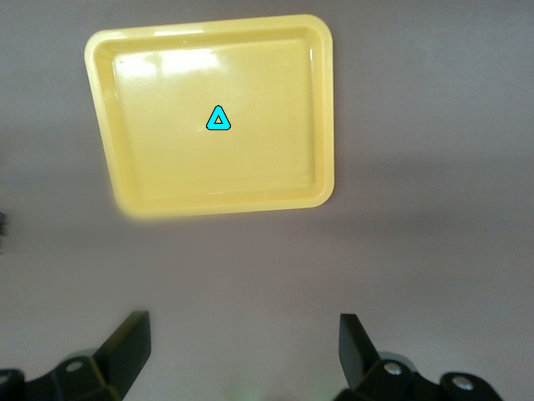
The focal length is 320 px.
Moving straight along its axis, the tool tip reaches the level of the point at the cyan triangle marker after 33.9 centimeters.
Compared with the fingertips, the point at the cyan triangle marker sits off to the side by 6.2 centimeters left.
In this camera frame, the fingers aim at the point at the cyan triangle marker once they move up.
